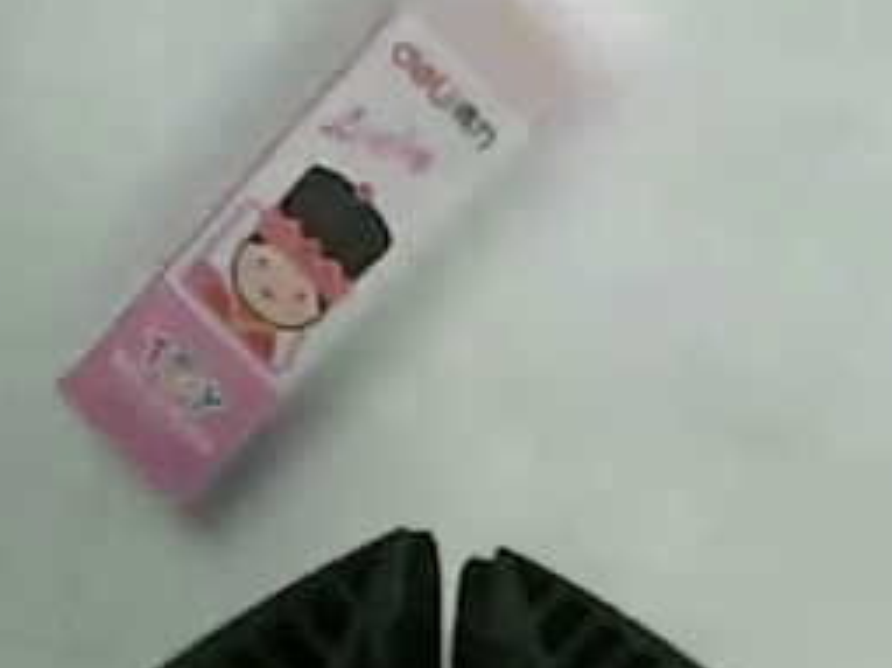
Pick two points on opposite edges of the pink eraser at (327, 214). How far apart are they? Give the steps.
Real size ≈ 1.8 cm
Edges: (267, 155), (394, 280)
Size in pixels = √((394 − 267)² + (280 − 155)²) = 178 px
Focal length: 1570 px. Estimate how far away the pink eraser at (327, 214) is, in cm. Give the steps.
Distance from the camera = focal length × real size ÷ size in pixels = 1570 × 1.8 ÷ 178 = 15.9 cm
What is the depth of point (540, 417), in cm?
16.1
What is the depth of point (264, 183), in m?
0.159
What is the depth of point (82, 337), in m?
0.167
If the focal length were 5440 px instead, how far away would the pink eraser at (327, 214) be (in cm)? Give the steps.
Distance from the camera = focal length × real size ÷ size in pixels = 5440 × 1.8 ÷ 178 = 55.0 cm
